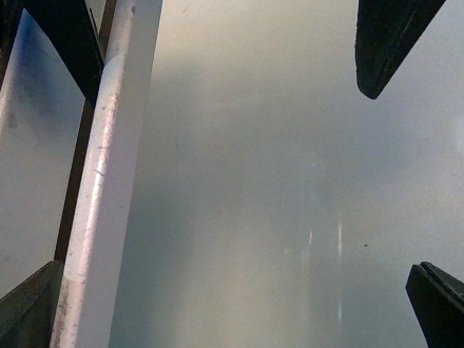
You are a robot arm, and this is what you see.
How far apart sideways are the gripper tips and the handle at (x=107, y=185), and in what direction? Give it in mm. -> left by 30
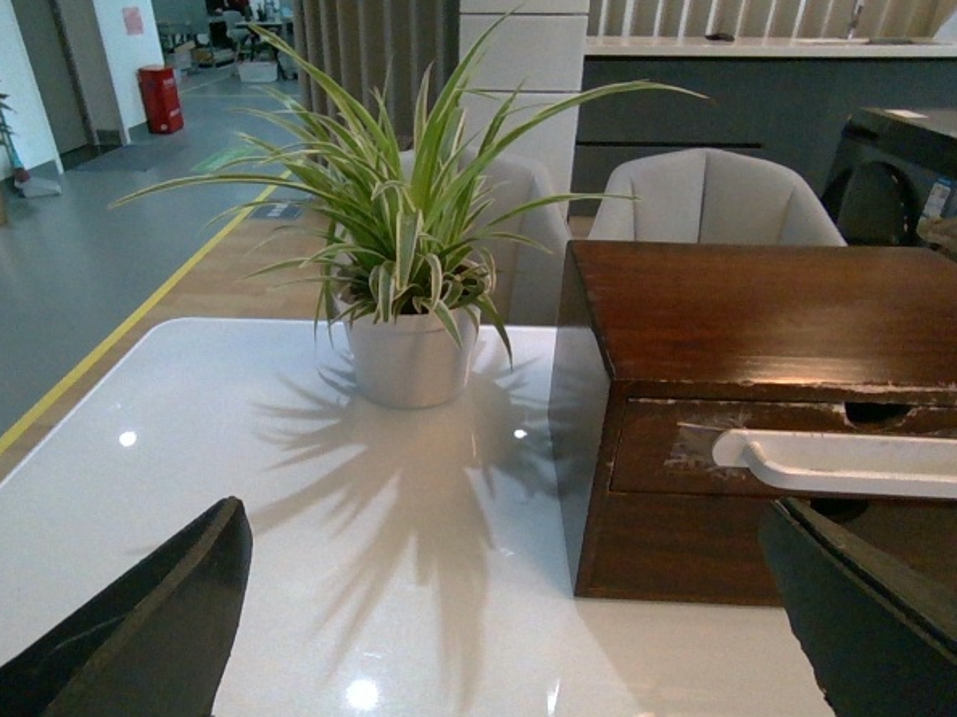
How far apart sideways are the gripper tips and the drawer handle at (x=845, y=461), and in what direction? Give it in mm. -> right by 254
